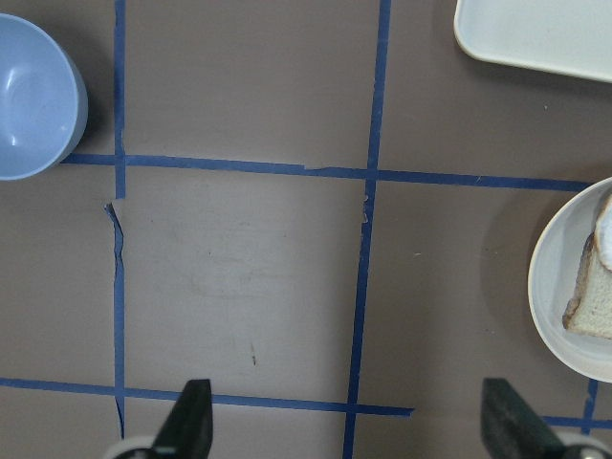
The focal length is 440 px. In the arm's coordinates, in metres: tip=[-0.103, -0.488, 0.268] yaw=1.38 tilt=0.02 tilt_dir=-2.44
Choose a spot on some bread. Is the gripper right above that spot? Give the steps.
Bread: pixel (587, 316)
Going straight down, the gripper lands at: (328, 262)
Error right in the picture ≈ 0.243 m
Error up in the picture ≈ -0.054 m
Picture right, in the arm's axes = (cos(yaw), sin(yaw)) = (cos(1.38), sin(1.38)) = (0.190, 0.982)
Picture up, in the arm's axes = (-sin(yaw), cos(yaw)) = (-0.982, 0.190)
Move = error right * picture right + error up * picture up = 0.243 * (0.190, 0.982) + (-0.054) * (-0.982, 0.190) = (0.099, 0.228) m
Target = tip + move = (-0.103, -0.488) + (0.099, 0.228) = (-0.004, -0.260) m
Length of the move = sqrt(0.099^2 + 0.228^2) = 0.249 m
Lined up (within 0.02 m)? 0.249 >= 0.02, so no
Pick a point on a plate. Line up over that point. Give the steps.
Plate: pixel (556, 258)
Going straight down, the gripper lands at: (328, 262)
Error right in the picture ≈ 0.216 m
Error up in the picture ≈ 0.000 m
Picture right, in the arm's axes = (cos(yaw), sin(yaw)) = (cos(1.38), sin(1.38)) = (0.190, 0.982)
Picture up, in the arm's axes = (-sin(yaw), cos(yaw)) = (-0.982, 0.190)
Move = error right * picture right + error up * picture up = 0.216 * (0.190, 0.982) + 0.000 * (-0.982, 0.190) = (0.041, 0.212) m
Target = tip + move = (-0.103, -0.488) + (0.041, 0.212) = (-0.062, -0.276) m
Length of the move = sqrt(0.041^2 + 0.212^2) = 0.216 m
Already lined up (within 0.02 m)? 0.216 >= 0.02, so no
